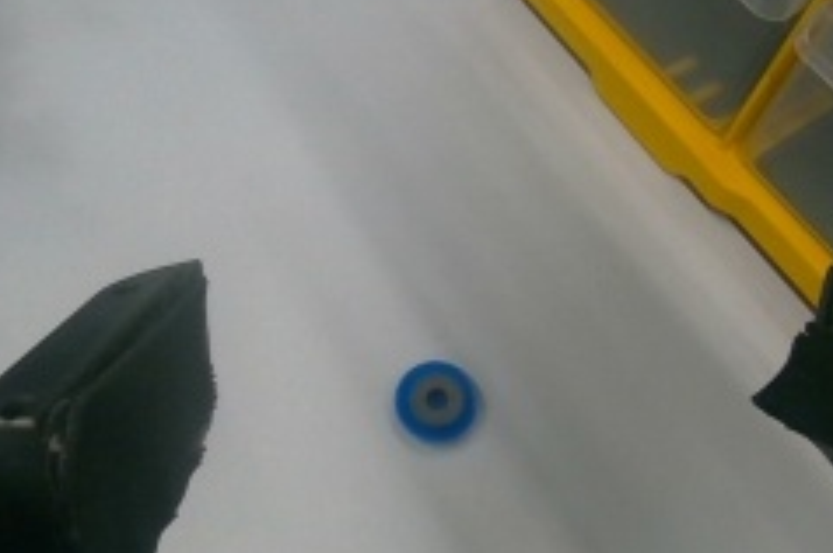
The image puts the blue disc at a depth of 10.6 in.
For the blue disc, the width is 1.1 in.
